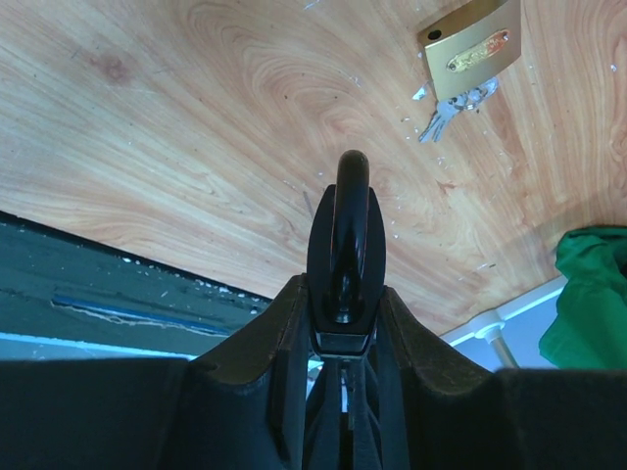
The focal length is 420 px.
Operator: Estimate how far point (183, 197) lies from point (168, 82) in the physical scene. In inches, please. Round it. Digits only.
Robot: 3
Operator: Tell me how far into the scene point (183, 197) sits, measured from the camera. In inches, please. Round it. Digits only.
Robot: 11
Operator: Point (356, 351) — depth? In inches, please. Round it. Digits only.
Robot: 5
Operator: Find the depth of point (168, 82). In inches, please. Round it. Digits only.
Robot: 9
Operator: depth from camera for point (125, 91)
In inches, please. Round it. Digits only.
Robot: 8
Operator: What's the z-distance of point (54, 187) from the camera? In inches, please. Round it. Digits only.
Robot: 10
